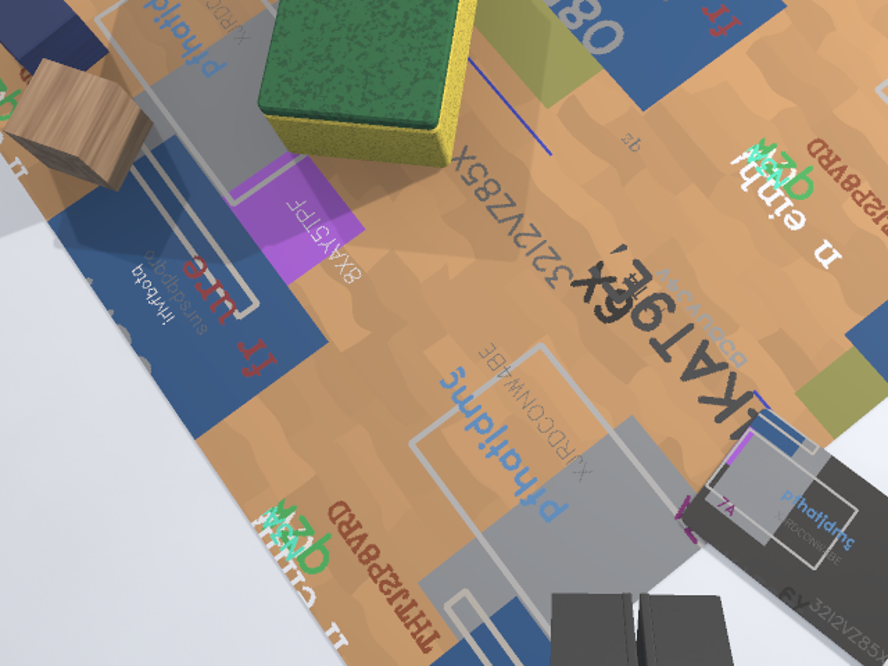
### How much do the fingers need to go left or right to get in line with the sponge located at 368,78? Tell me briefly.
Around 0.081 metres left.

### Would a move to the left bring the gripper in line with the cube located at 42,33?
Yes.

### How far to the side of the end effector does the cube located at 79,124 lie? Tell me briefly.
0.193 metres left, approximately.

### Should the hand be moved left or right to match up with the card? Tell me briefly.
Right.

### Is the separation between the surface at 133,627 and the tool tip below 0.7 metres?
Yes.

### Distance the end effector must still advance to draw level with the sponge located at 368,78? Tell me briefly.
0.290 metres.

